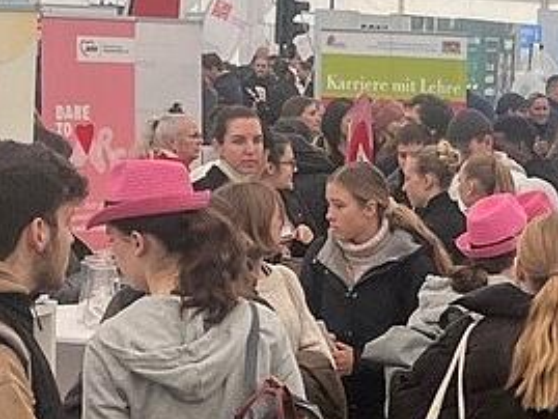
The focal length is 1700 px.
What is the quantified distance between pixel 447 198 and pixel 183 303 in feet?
8.10

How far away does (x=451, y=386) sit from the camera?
128 inches

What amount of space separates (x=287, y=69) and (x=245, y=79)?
1.09 meters

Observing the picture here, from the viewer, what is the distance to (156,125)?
21.8 feet

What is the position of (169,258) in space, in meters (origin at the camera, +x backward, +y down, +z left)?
(-3.10, 0.09, 0.20)

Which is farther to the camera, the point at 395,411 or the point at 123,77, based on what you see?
the point at 123,77

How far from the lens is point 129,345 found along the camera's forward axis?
3.04 metres

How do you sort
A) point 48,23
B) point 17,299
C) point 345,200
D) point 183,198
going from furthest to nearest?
point 48,23 → point 345,200 → point 183,198 → point 17,299

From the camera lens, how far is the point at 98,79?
23.0ft

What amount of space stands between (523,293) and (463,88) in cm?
660

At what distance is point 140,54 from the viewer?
7143mm

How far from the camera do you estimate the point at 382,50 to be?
9911 millimetres

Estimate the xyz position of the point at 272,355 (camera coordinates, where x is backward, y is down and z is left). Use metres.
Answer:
(-3.20, 0.28, 0.01)

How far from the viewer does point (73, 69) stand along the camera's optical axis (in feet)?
22.7

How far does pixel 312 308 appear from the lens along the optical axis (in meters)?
4.75

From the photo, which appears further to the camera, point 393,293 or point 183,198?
point 393,293

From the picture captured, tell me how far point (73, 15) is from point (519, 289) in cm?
415

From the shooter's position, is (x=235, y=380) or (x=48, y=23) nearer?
(x=235, y=380)

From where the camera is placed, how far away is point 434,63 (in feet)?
32.2

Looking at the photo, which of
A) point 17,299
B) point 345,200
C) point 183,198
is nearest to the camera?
point 17,299

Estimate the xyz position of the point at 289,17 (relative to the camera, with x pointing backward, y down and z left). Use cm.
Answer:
(-1505, -169, -9)

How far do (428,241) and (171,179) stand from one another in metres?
1.81

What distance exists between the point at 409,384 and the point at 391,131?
406 centimetres
